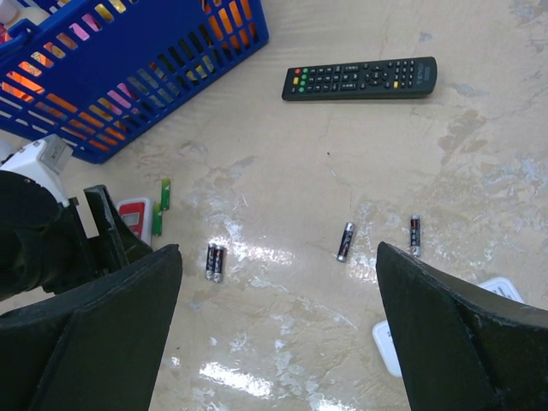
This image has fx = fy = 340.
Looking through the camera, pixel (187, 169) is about 46.3 cm away.
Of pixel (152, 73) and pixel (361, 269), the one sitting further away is pixel (152, 73).
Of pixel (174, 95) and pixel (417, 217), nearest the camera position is pixel (417, 217).
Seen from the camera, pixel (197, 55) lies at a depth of 44.0 cm.
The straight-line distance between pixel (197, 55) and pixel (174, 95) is 6.9 cm.
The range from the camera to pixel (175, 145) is 48.2 cm.
